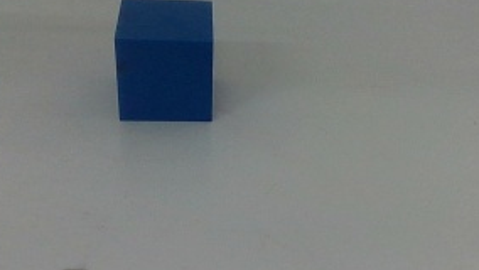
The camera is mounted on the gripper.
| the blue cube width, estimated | 5.0 centimetres |
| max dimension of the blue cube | 7.3 centimetres |
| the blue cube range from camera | 42.1 centimetres |
